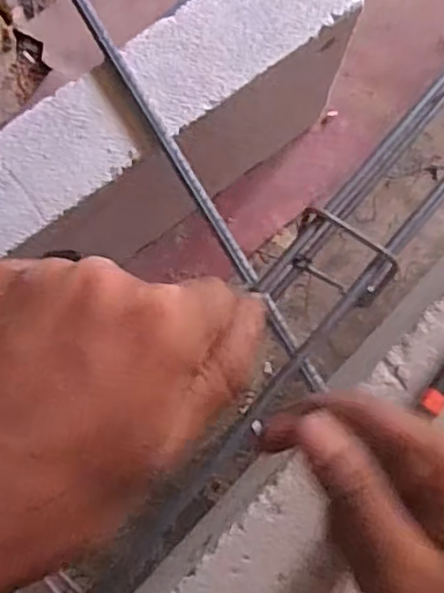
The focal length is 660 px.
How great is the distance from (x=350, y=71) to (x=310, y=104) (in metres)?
0.068

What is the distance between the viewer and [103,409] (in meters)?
0.180

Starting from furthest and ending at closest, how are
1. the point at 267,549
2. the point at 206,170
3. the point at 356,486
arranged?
the point at 206,170 > the point at 267,549 > the point at 356,486

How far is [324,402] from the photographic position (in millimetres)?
259

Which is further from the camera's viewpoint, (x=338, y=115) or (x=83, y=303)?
(x=338, y=115)

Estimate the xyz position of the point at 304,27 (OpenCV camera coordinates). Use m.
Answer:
(0.057, -0.187, 0.460)

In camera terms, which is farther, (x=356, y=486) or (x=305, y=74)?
(x=305, y=74)

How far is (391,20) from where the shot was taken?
689mm

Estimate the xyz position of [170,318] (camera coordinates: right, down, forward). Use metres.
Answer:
(-0.014, 0.006, 0.186)

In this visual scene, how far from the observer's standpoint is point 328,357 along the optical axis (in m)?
0.612

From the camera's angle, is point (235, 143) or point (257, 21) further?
point (235, 143)

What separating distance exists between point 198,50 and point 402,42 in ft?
1.062

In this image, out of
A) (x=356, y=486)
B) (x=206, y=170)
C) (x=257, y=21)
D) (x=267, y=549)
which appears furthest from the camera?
(x=206, y=170)

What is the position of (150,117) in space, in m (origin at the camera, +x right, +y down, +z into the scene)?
(-0.047, -0.119, 0.440)

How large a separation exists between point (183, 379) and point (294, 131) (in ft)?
1.653

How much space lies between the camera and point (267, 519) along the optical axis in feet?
1.307

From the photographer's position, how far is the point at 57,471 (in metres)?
0.175

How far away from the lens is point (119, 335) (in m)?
0.183

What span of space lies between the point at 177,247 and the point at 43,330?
458 millimetres

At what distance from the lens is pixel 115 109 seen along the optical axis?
0.443m

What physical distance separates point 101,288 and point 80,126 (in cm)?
28.4

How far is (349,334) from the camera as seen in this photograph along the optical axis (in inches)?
24.13

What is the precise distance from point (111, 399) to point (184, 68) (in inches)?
12.85
